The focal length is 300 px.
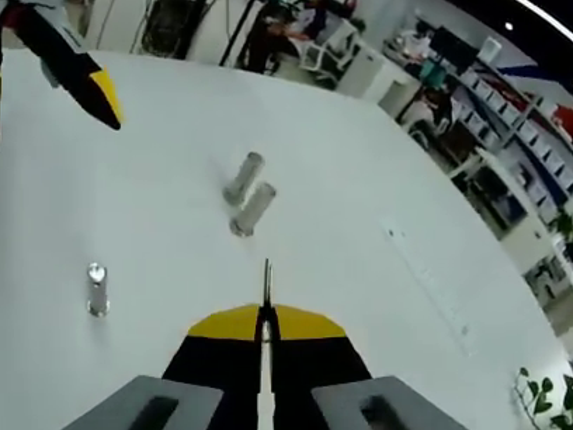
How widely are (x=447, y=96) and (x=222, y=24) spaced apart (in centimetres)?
353.2

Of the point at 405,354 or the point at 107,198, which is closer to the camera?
the point at 107,198

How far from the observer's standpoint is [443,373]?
332 millimetres

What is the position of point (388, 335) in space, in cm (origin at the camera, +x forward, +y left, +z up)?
(33.3, -12.6, -14.9)

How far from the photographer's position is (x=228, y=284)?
27.5cm

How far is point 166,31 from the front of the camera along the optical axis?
6.753 ft

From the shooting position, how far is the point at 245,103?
533 mm

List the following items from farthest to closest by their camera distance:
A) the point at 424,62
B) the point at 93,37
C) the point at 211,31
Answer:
the point at 424,62 → the point at 211,31 → the point at 93,37

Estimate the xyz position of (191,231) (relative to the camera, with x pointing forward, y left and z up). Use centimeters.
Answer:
(29.2, 9.5, -1.8)

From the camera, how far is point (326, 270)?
35.4 centimetres

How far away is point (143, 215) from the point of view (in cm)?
27.2

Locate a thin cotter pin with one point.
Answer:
(267, 283)

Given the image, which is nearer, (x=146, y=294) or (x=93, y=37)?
(x=146, y=294)

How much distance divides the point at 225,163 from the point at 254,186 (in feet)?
0.163

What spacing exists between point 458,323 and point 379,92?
3.385m

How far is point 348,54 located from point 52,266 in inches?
143.25

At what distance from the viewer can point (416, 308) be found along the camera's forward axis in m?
0.392

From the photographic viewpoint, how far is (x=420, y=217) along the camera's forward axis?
59.2cm
